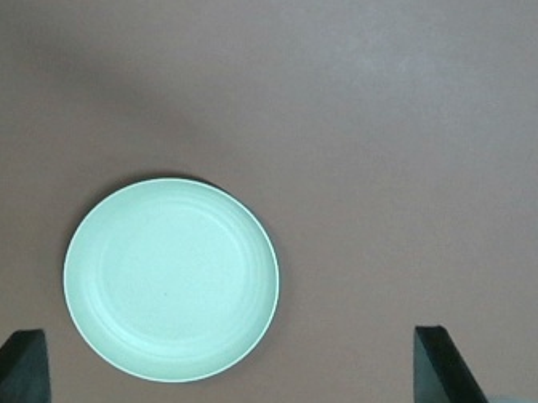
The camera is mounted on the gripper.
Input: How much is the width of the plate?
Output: About 0.222 m
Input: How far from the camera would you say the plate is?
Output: About 0.660 m
